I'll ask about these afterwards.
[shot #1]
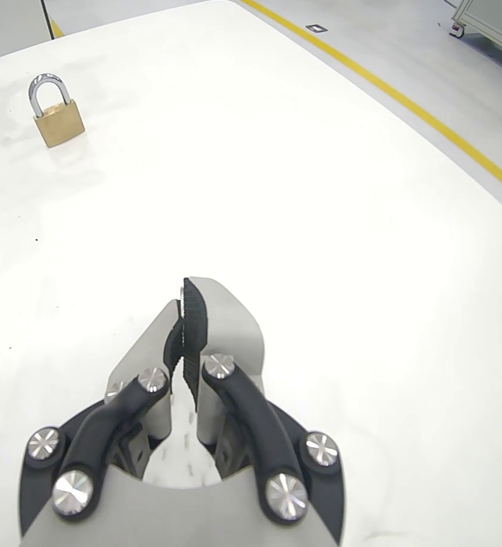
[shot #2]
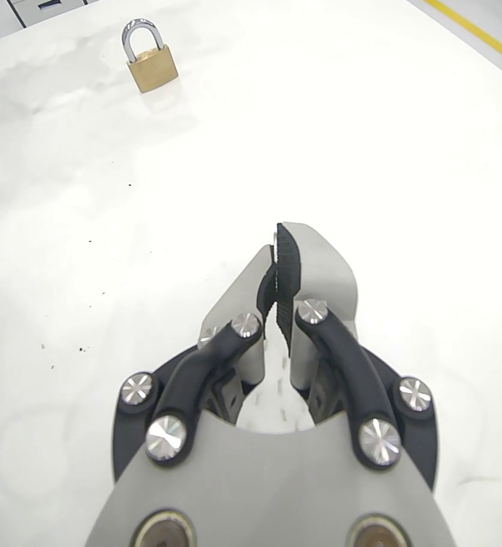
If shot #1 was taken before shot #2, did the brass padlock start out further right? no
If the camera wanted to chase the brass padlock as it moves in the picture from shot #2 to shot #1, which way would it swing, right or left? left
